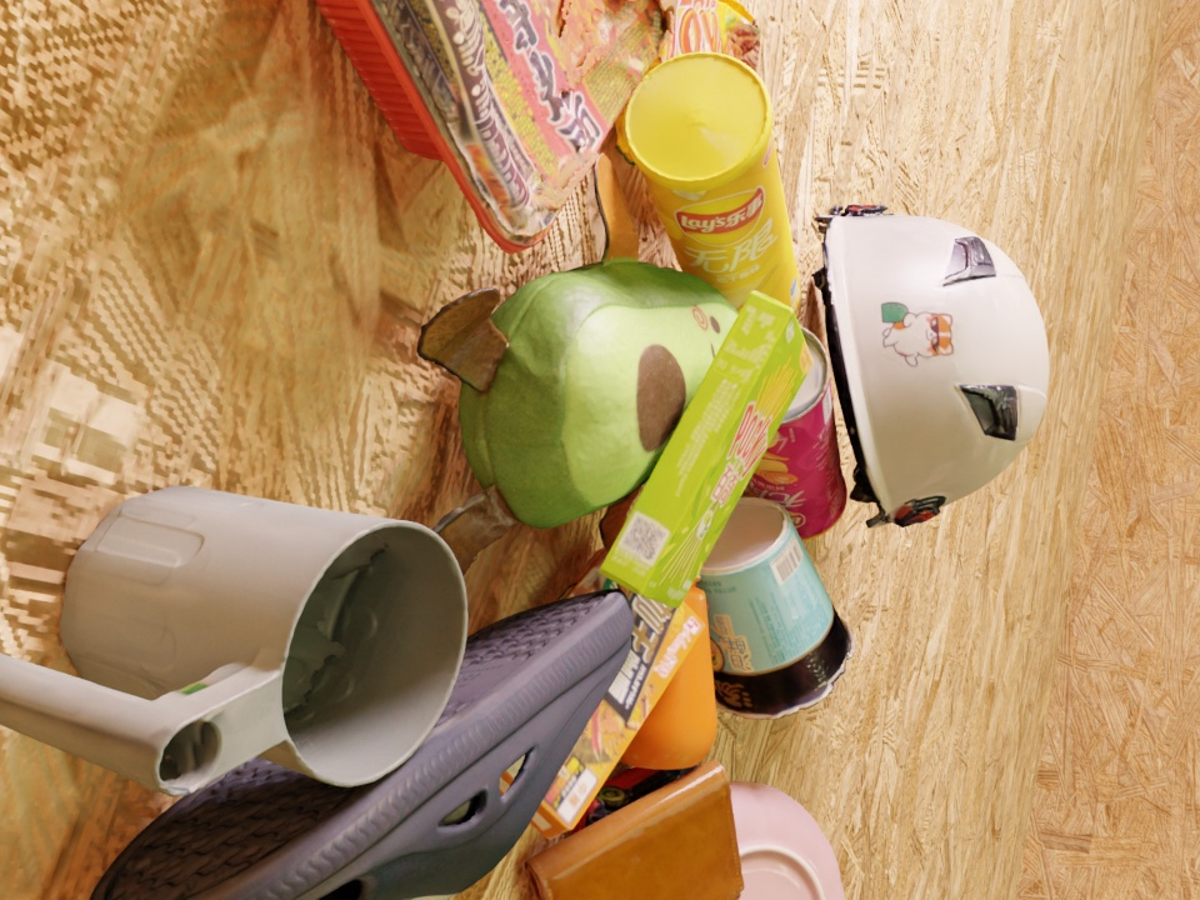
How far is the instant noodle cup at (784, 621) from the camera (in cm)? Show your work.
Opposite edges: (752, 497), (784, 715)
Real size parallel to the image plane ≈ 14.8 cm
Size in the image = sqrt((784 - 752)^2 + (715 - 497)^2) = 220 px
Focal length ≈ 1150 px
Distance = focal length * real size / size in the image = 1150 * 14.8 / 220 = 77.4 cm
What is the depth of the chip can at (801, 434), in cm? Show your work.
Opposite edges: (810, 331), (750, 496)
Real size parallel to the image plane ≈ 11.6 cm
Size in the image = sqrt((810 - 750)^2 + (496 - 331)^2) = 176 px
Distance = focal length * real size / size in the image = 1150 * 11.6 / 176 = 75.8 cm
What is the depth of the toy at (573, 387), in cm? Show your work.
Opposite edges: (438, 533), (704, 281)
Real size parallel to the image plane ≈ 18.1 cm
Size in the image = sqrt((704 - 438)^2 + (533 - 281)^2) = 366 px
Distance = focal length * real size / size in the image = 1150 * 18.1 / 366 = 56.9 cm
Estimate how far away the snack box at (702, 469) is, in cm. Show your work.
Opposite edges: (792, 309), (634, 593)
Real size parallel to the image plane ≈ 16.5 cm
Size in the image = sqrt((792 - 634)^2 + (593 - 309)^2) = 325 px
Distance = focal length * real size / size in the image = 1150 * 16.5 / 325 = 58.4 cm
